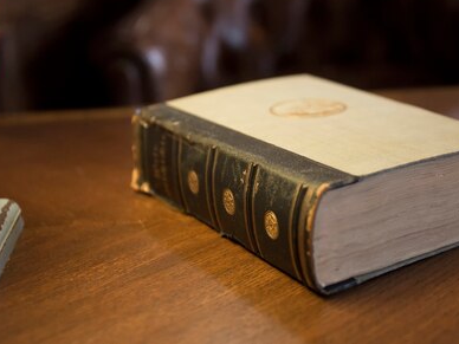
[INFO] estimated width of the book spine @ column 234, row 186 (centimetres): 5.9
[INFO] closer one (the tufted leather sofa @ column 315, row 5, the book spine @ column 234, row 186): book spine
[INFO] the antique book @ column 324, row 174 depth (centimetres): 62.9
